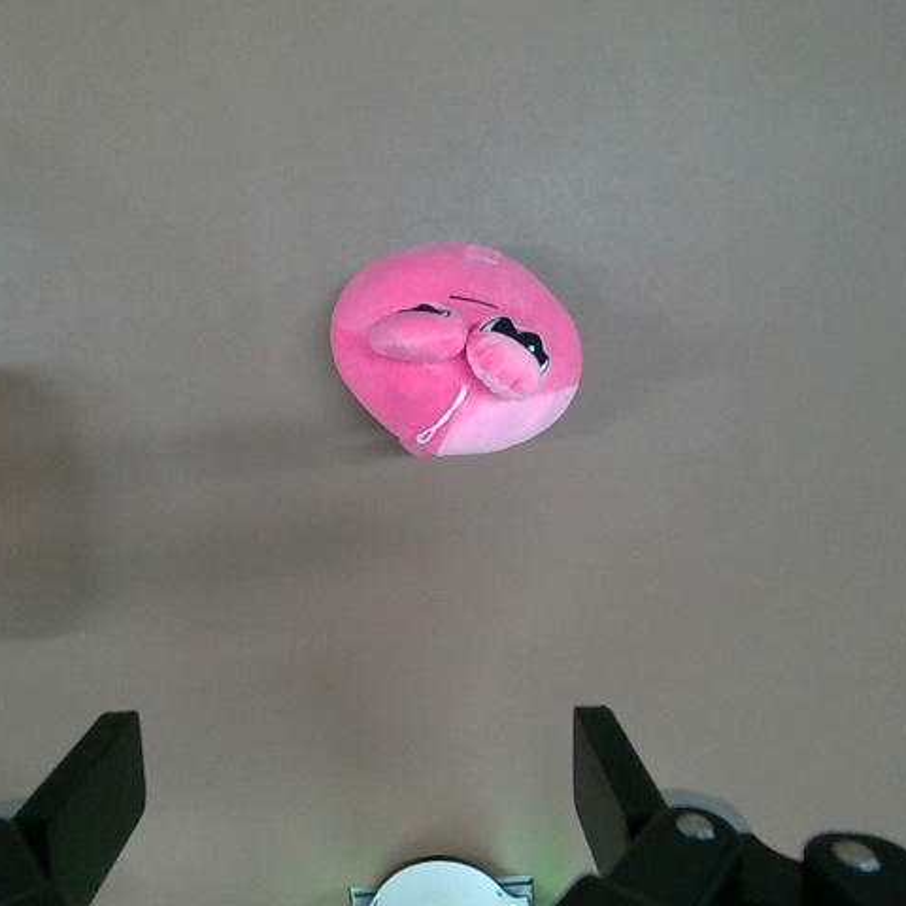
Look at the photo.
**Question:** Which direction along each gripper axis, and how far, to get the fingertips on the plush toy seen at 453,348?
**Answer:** You'd move 1.7 inches right, 3.6 inches up and 11.5 inches forward.

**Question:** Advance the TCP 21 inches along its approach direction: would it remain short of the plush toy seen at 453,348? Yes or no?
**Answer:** no

